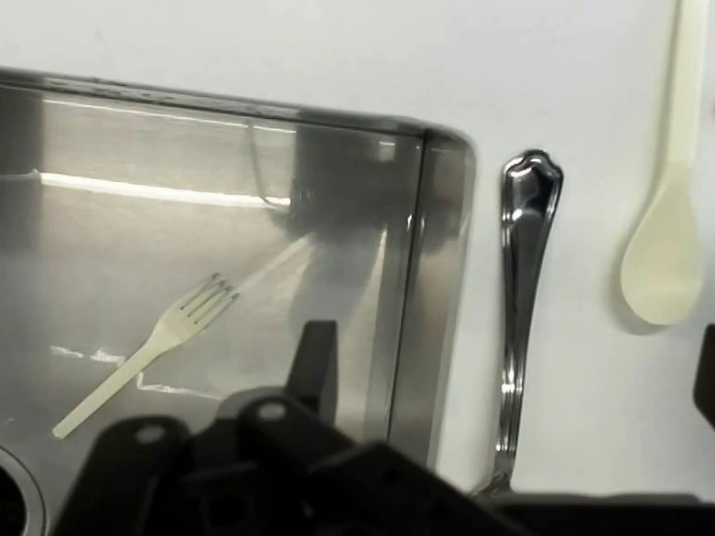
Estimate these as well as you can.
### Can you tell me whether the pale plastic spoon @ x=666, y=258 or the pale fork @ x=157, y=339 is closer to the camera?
pale plastic spoon

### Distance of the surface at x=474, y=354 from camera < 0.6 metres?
Yes.

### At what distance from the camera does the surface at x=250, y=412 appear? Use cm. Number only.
11.4

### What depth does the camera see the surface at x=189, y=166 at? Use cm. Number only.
42.0

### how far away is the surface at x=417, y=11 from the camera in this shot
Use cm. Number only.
25.4

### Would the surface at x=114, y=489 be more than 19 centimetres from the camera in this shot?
No.

